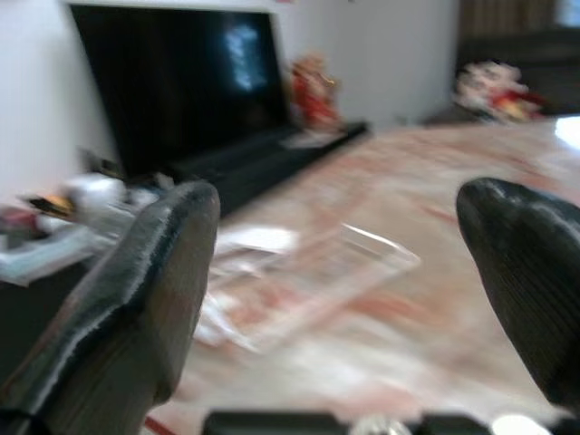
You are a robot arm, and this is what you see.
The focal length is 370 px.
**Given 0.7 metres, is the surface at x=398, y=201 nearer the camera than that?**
yes

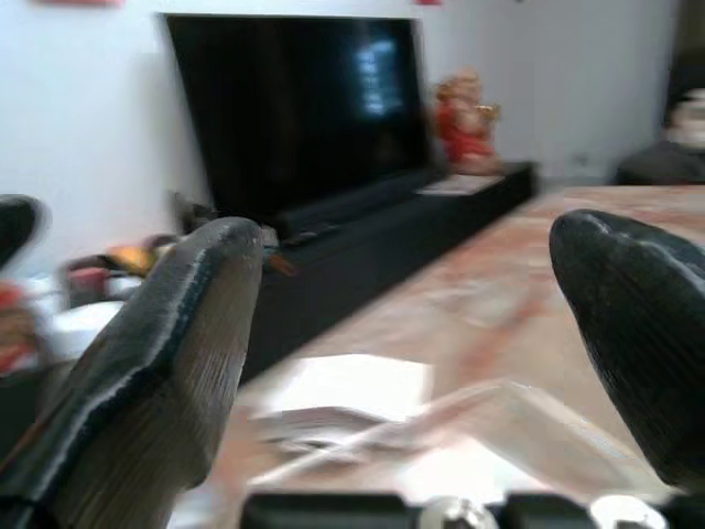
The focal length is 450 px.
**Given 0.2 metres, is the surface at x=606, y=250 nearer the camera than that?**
yes

